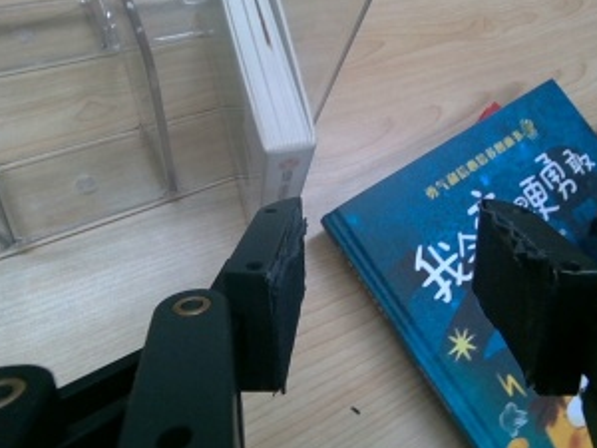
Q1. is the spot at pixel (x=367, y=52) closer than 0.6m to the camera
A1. Yep

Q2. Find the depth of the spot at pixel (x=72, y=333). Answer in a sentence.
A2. The camera sees the spot at pixel (x=72, y=333) at a depth of 0.223m.

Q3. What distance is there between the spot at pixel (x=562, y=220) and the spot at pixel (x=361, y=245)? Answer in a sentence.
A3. The real-world distance between the spot at pixel (x=562, y=220) and the spot at pixel (x=361, y=245) is approximately 0.141m.

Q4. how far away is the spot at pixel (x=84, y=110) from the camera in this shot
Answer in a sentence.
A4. Looking through the camera, the spot at pixel (x=84, y=110) is about 0.260m away.

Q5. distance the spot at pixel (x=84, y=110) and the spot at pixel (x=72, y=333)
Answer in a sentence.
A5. The spot at pixel (x=84, y=110) and the spot at pixel (x=72, y=333) are 0.124m apart.

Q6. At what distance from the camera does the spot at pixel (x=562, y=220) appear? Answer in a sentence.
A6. In this image, the depth of the spot at pixel (x=562, y=220) is roughly 0.264m.

